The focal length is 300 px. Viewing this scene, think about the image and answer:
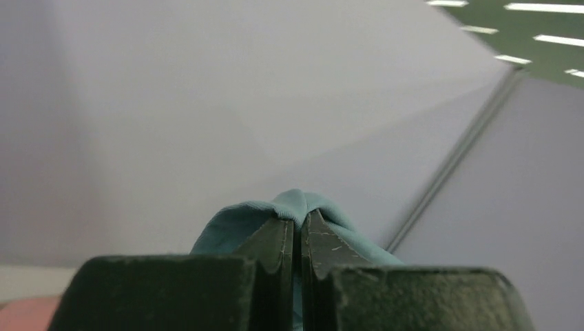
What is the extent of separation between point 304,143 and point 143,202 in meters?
0.427

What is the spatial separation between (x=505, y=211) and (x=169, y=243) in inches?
37.62

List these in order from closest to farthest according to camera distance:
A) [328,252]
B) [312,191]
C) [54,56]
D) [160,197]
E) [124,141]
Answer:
1. [328,252]
2. [54,56]
3. [124,141]
4. [160,197]
5. [312,191]

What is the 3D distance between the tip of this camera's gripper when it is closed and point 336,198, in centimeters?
79.5

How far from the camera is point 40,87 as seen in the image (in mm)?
545

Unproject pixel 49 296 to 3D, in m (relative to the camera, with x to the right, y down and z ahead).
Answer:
(-0.554, 0.292, 0.658)

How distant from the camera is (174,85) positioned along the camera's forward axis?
61.7 cm

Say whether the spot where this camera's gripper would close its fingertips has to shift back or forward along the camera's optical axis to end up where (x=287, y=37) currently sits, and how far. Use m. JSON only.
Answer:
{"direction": "forward", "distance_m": 0.493}

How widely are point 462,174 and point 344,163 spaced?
0.429m

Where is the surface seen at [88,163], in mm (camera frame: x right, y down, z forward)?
(-452, -5, 638)

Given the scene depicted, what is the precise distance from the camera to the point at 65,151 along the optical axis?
2.006 ft

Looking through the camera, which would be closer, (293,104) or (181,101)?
(181,101)

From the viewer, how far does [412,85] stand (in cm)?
81.6

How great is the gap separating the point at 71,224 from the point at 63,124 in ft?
0.830

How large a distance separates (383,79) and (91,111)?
67.5 cm

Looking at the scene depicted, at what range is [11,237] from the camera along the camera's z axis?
66.3 cm

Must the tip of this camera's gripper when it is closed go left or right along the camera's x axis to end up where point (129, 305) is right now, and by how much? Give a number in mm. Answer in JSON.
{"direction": "left", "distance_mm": 18}

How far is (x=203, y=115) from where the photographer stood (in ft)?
2.193

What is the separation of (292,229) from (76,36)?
629 millimetres

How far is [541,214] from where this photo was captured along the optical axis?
778mm

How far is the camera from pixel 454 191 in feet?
3.257

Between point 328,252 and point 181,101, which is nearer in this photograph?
point 328,252

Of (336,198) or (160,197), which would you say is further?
(336,198)

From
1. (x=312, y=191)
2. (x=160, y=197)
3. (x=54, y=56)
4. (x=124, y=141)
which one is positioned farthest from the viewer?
(x=312, y=191)

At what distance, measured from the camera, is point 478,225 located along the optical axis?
35.60 inches

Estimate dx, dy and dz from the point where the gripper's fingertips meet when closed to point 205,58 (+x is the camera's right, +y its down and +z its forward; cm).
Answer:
(-18.8, -23.8, 46.1)

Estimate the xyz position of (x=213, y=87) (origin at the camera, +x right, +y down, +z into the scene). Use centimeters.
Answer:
(-18.2, -16.9, 64.3)
